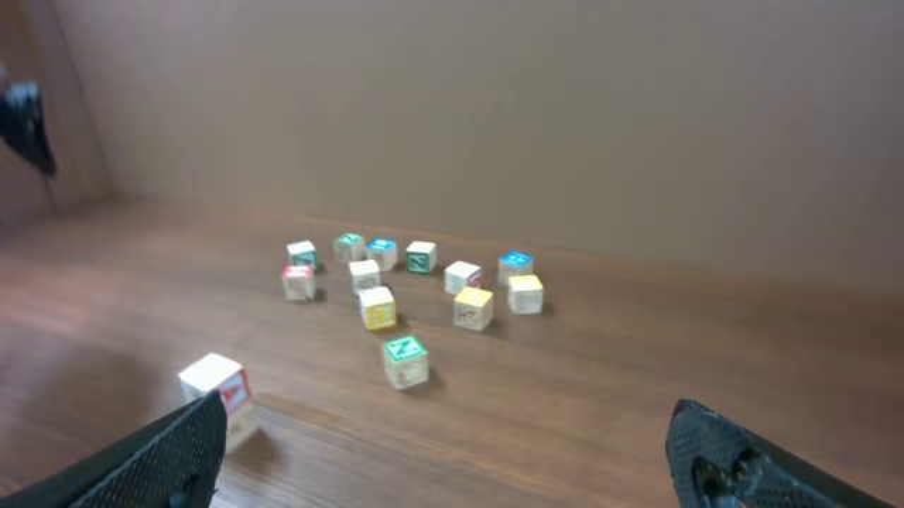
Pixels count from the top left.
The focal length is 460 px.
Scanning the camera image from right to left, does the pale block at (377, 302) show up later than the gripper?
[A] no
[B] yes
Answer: [B] yes
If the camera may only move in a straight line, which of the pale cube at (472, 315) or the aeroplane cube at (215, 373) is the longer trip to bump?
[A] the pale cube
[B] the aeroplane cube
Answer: [A] the pale cube
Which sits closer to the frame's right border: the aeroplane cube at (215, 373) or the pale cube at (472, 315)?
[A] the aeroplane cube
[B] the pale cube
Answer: [B] the pale cube
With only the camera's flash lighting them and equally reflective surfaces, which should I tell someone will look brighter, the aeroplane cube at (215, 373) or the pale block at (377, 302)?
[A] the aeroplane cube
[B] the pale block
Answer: [A] the aeroplane cube
